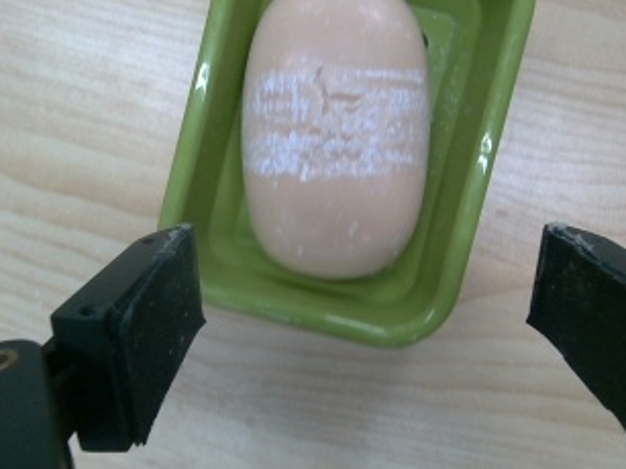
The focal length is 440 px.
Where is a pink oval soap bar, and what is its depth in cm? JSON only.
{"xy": [337, 131], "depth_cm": 12.5}
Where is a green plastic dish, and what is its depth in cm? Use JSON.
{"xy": [194, 166], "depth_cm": 13.2}
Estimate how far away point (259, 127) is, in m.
0.13
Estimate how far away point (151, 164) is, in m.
0.17
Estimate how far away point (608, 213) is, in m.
0.17
